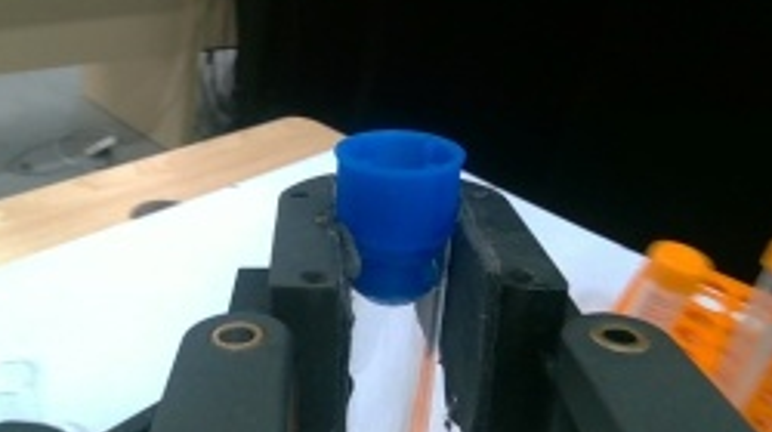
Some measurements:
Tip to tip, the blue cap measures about 2.5 cm.
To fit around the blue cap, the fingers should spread 1.6 cm.
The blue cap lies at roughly 8.7 cm from the camera.
